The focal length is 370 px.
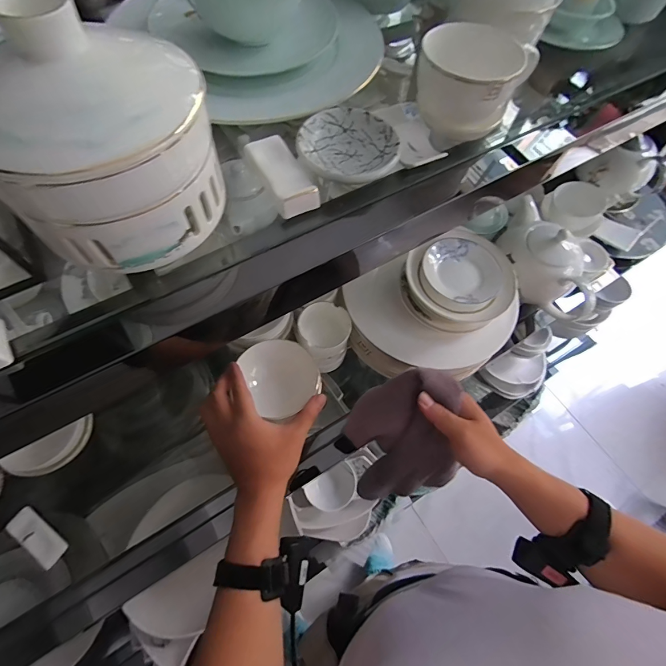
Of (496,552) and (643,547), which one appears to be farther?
(496,552)

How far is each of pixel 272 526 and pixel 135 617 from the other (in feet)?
1.374

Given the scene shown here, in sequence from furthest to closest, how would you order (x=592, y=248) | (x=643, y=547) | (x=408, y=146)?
1. (x=592, y=248)
2. (x=643, y=547)
3. (x=408, y=146)

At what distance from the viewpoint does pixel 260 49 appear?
37.4 cm

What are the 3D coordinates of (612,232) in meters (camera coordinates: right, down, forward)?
(0.565, -0.204, 0.754)

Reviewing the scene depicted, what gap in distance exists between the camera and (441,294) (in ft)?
1.658

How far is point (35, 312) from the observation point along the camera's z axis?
55.5 cm

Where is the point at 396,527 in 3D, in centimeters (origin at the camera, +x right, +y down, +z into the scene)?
(23.6, 72.1, 138.0)

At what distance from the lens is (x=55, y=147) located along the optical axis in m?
0.189

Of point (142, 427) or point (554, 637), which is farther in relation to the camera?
point (142, 427)

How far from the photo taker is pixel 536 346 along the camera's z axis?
2.823ft

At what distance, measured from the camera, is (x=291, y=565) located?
41.9 centimetres

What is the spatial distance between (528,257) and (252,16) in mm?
502

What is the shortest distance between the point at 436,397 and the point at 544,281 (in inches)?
13.55

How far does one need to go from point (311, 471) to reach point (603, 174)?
1.019 m

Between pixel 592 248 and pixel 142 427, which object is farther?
pixel 142 427

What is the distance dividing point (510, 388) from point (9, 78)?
96.7cm

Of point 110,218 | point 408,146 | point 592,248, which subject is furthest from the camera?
point 592,248

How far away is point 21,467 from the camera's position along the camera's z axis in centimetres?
50.3

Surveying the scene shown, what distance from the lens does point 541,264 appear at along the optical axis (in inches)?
23.71

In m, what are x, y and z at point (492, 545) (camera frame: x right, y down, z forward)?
(0.601, 0.798, 1.400)

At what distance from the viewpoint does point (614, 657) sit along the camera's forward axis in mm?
205
